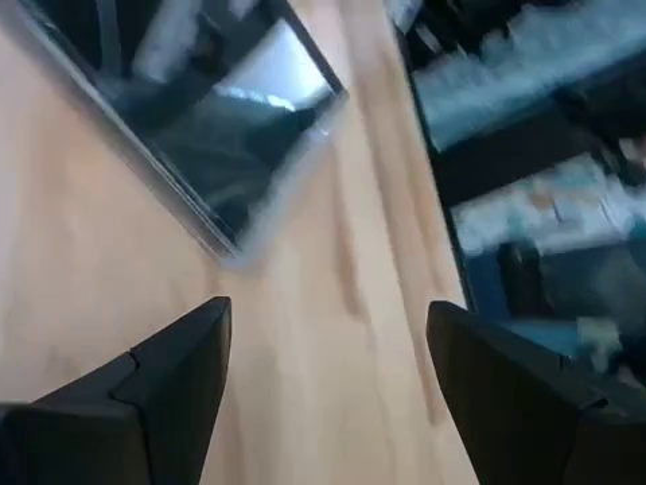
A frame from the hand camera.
Which is nearest the camera out of the point at (311, 301) and the point at (369, 85)?

point at (311, 301)

What is the distance between the camera and the point at (435, 39) in millimeters?

567

Tell me if the point at (372, 412) is farther away than the point at (102, 38). Answer yes or no.

yes

Which is closer: the point at (252, 437), the point at (312, 93)?

point at (252, 437)

